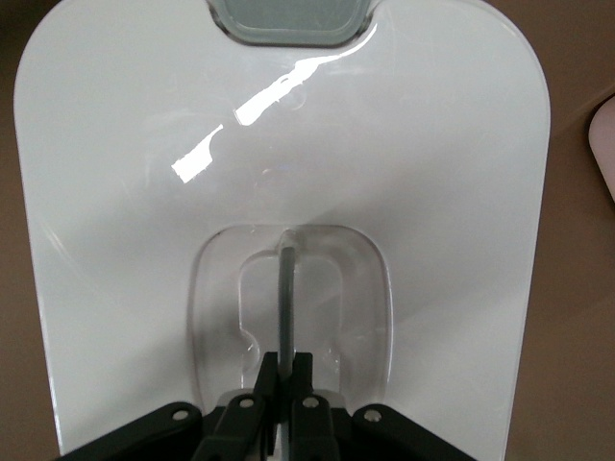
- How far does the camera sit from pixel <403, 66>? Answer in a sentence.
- I'd say 15.7 cm.
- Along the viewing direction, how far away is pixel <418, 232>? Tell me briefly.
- 17.7 cm or so.
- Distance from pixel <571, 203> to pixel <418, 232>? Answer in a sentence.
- The distance is about 43.7 cm.
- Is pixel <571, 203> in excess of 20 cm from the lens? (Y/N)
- Y
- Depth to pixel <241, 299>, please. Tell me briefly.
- Estimated at 18.4 cm.
